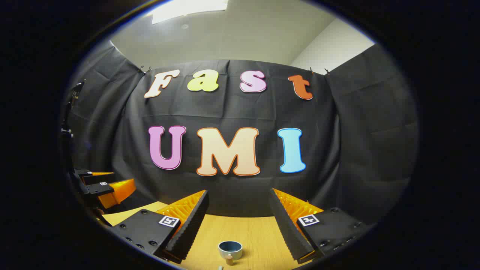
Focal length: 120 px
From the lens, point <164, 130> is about 65.8 centimeters away.
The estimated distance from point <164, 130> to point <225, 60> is 80.5 centimeters.
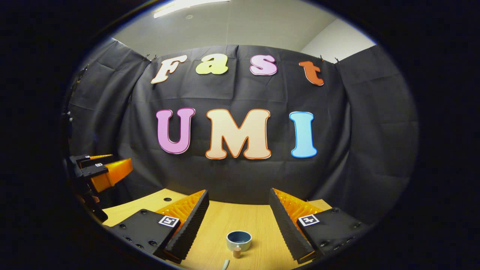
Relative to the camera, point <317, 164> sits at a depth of 60.5 centimeters.
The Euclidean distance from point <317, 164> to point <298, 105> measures 42.9 centimeters.
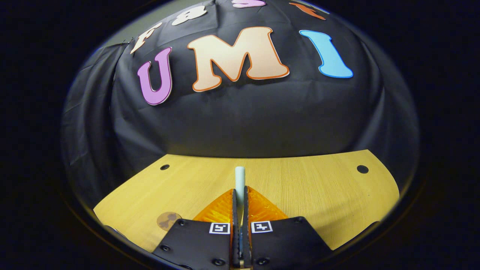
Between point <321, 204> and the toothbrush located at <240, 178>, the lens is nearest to the toothbrush located at <240, 178>.
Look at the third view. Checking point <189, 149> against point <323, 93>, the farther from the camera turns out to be point <189, 149>.
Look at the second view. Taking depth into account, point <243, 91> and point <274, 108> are 22.5 centimeters apart.
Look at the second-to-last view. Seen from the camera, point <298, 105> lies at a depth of 66.6 centimeters.
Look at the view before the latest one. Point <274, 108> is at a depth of 67.1 centimeters.
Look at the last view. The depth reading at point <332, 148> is 40.1 centimeters.
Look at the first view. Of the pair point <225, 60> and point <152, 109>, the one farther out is point <225, 60>.
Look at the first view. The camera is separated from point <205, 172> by 64.8 centimeters.
